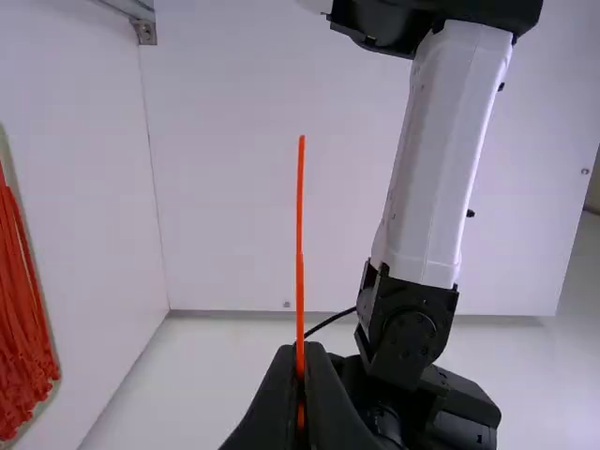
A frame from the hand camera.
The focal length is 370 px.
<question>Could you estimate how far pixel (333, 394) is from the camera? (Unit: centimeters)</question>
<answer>7</answer>
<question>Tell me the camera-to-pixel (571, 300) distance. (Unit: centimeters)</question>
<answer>105</answer>
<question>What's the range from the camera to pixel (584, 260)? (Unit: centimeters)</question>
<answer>132</answer>
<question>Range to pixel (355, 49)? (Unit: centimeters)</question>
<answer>72</answer>
